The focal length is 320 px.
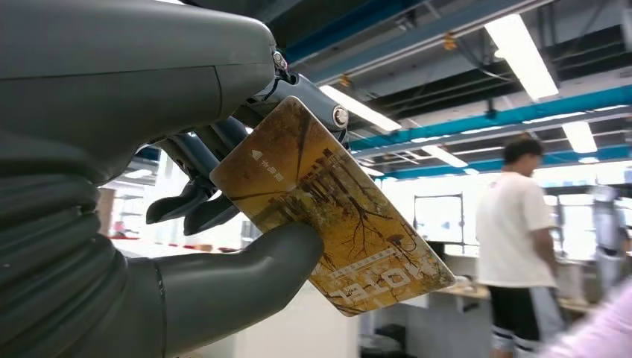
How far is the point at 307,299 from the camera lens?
16.51 inches

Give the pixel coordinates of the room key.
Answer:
(328, 205)
